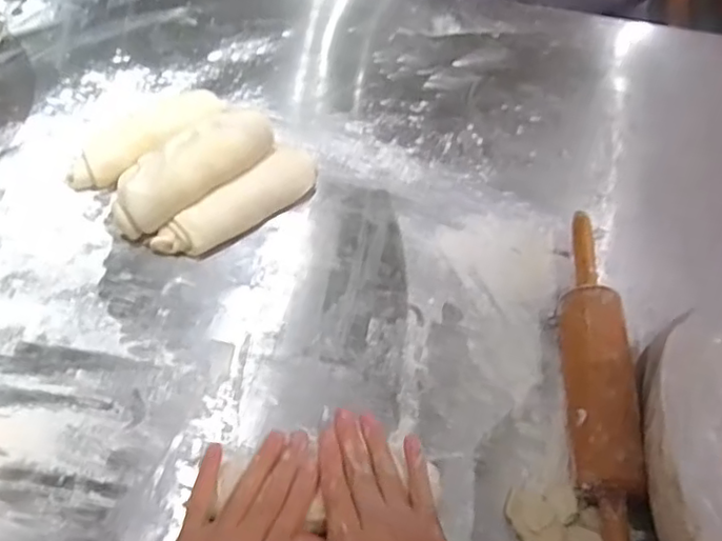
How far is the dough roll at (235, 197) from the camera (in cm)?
59.7
